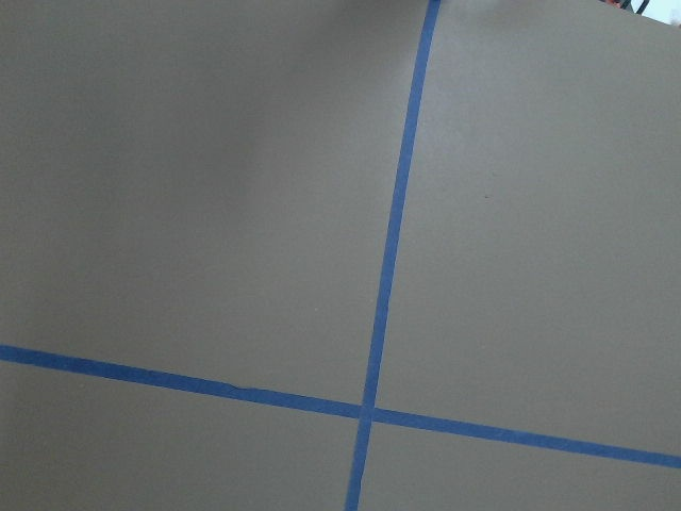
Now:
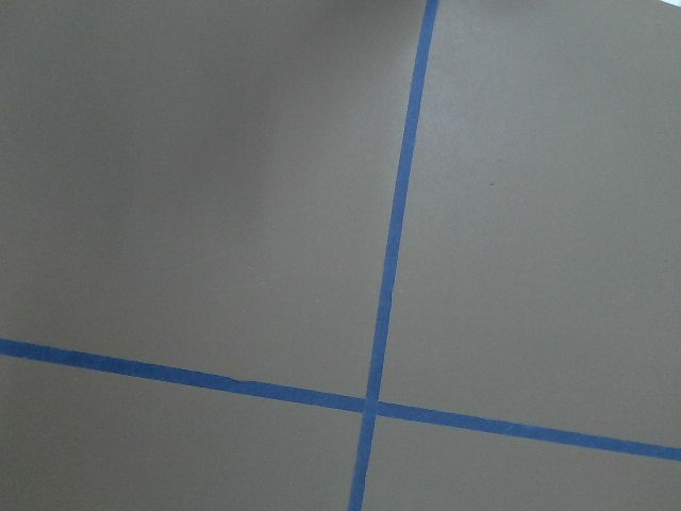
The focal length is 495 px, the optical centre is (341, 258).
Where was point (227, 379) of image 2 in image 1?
[227, 386]
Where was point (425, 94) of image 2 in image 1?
[422, 108]
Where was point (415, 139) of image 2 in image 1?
[412, 153]
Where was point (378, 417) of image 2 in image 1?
[374, 423]
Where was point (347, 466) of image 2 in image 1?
[344, 471]
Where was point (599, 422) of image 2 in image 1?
[586, 428]
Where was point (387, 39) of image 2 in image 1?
[386, 54]
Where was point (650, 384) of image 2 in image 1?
[635, 392]
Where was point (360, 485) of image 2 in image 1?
[356, 489]
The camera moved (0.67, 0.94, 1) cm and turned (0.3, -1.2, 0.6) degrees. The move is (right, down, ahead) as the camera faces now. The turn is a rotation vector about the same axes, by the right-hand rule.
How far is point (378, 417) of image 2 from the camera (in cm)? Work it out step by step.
Same point in image 1: (374, 423)
Lens distortion: small
With the camera's turn undone = (374, 423) rotated by (-0.3, 1.2, -0.6) degrees = (386, 426)
Disparity in y = 426 - 417 = 9 px, too small to triangulate
Depth ≈ 35.5 cm
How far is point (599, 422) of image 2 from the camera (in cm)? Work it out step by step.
Same point in image 1: (586, 428)
Lens distortion: small
With the camera's turn undone = (586, 428) rotated by (-0.3, 1.2, -0.6) degrees = (601, 430)
Disparity in y = 430 - 422 = 8 px, too small to triangulate
Depth ≈ 38.6 cm
